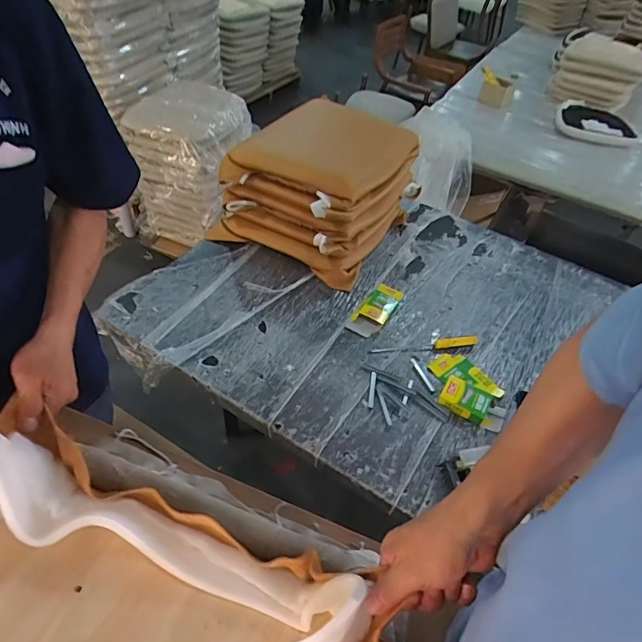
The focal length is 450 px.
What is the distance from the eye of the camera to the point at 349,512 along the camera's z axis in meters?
1.70

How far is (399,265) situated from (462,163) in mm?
989

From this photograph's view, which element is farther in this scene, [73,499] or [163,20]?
[163,20]

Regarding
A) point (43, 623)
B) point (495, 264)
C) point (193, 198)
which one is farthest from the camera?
point (193, 198)

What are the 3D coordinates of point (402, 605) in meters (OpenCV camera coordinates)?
(0.073, 0.254, 0.398)

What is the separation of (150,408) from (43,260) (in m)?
1.24

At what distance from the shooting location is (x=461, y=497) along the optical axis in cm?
39.2

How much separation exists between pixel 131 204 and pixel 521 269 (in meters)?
1.98

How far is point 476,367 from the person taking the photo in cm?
114.4

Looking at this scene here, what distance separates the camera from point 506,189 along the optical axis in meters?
2.31

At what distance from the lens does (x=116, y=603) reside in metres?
0.47

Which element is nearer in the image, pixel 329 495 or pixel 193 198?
pixel 329 495

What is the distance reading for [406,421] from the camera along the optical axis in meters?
1.04

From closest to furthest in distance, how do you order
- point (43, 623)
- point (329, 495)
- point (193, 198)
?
1. point (43, 623)
2. point (329, 495)
3. point (193, 198)

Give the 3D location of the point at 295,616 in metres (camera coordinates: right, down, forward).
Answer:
(-0.026, 0.309, 0.467)

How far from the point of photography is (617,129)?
2290 mm

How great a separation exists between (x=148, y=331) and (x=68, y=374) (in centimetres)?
59.1

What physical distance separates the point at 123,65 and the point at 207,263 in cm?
152.0

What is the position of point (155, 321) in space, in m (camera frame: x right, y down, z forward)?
(-0.429, 0.001, 1.157)

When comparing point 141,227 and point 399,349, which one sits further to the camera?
point 141,227

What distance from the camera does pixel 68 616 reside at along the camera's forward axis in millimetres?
455

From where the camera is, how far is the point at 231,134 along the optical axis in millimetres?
2033

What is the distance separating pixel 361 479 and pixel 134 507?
21.14 inches
